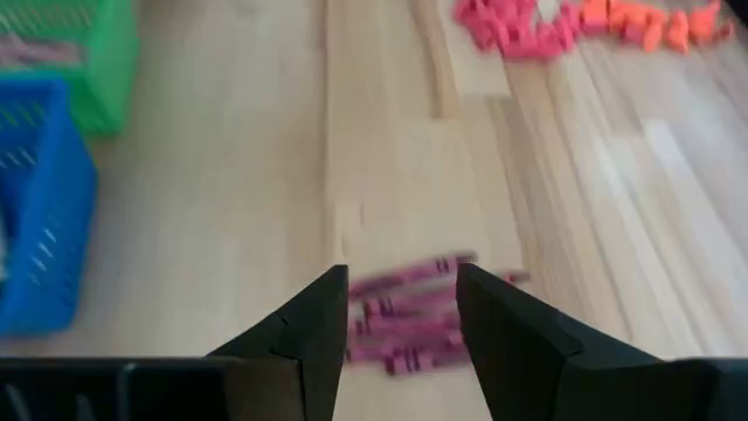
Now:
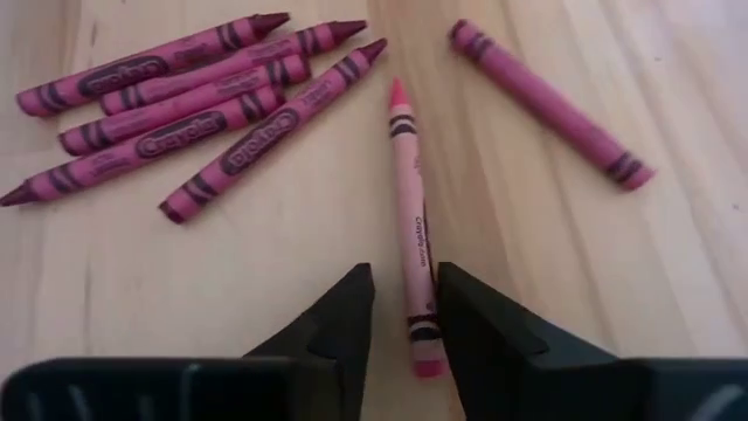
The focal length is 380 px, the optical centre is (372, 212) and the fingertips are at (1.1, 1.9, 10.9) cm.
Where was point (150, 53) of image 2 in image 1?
[395, 276]
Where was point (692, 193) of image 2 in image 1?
out of view
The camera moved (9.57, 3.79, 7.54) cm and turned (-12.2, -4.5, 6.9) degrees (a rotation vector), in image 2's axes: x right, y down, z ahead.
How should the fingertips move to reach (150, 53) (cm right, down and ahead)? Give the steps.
Match in image 1: (395, 276)
Lens distortion: small
Without the rotation = (395, 276) rotated by (12.2, 4.5, -6.9) degrees = (427, 190)
Disparity in x = 427 - 150 = 277 px
Pixels from centre = 427 - 372 = 55 px
Depth = (focal length * move right - pixels from centre * move ahead) / disparity = (380 * 9.57 - 55 * 7.54) / 277 = (3636.6 - 414.7) / 277 = 3221.9 / 277 = 11.6 cm
Right of the camera = (x - centre x) * depth / focal length = (150 - 372) * 11.6 / 380 = -6.8 cm
Down from the camera = (y - centre y) * depth / focal length = (53 - 212) * 11.6 / 380 = -4.9 cm
Offset = (right, down, depth) - fingertips = (-6.8, -4.9, 11.6) - (1.1, 1.9, 10.9) = (-7.9, -6.8, 0.7) cm
Between the fingers? no
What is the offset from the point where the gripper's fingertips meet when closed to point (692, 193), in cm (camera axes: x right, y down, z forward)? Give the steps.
Match in image 1: out of view, so can't triangulate
Estimated depth: about 10.6 cm
Right of the camera: about 9.1 cm
Down from the camera: about -0.5 cm
Offset = (right, down, depth) - fingertips = (9.1, -0.5, 10.6) - (1.1, 1.9, 10.9) = (8.0, -2.4, -0.3) cm
Between the fingers? no
